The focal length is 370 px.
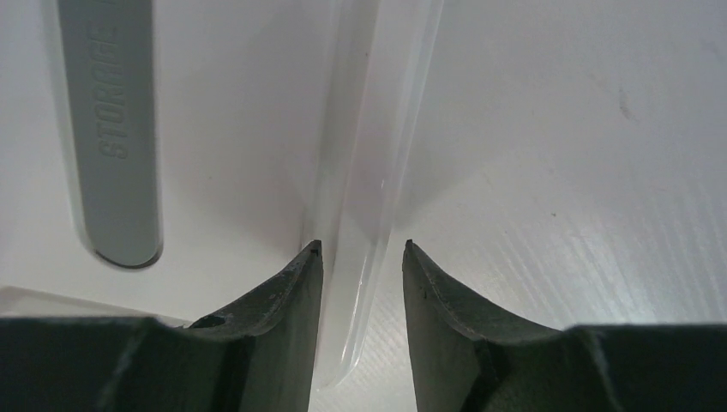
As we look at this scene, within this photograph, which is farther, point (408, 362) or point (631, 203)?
point (408, 362)

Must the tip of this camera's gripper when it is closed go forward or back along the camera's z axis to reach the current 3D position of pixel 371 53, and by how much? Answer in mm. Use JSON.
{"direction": "back", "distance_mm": 21}

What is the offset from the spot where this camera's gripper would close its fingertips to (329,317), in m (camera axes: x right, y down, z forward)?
(-0.015, 0.034, 0.021)

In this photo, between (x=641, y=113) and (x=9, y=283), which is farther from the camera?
(x=9, y=283)

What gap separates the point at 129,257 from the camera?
0.162 m

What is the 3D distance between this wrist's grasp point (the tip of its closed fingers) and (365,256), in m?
0.011

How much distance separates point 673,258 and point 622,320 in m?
0.035

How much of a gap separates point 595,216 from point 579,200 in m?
0.011

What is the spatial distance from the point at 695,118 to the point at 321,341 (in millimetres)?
178

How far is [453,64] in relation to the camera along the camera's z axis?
0.134 meters

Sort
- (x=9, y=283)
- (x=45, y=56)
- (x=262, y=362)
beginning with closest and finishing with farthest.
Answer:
(x=262, y=362) → (x=45, y=56) → (x=9, y=283)

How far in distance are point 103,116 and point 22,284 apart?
9.4cm

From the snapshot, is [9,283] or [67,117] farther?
[9,283]

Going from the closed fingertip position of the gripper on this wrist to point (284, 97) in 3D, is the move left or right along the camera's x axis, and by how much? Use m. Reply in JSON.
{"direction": "left", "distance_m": 0.029}

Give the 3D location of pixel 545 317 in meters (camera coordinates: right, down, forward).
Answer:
(0.083, 0.052, 0.171)

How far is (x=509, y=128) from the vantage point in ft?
0.461

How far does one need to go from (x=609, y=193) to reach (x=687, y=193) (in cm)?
3.0

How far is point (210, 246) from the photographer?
161 millimetres

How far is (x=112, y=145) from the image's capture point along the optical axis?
14.2 centimetres

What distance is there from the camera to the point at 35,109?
137 millimetres

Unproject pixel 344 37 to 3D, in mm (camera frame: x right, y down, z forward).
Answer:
(-8, -58, 127)

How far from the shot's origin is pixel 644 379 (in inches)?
1.21

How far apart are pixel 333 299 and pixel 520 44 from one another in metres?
0.127

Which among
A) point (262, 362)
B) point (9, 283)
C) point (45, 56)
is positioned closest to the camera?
point (262, 362)

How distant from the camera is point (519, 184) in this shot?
0.148 metres

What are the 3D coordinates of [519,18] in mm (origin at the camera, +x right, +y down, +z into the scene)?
(53, -65, 127)

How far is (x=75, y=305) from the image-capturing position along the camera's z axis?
17.2 cm
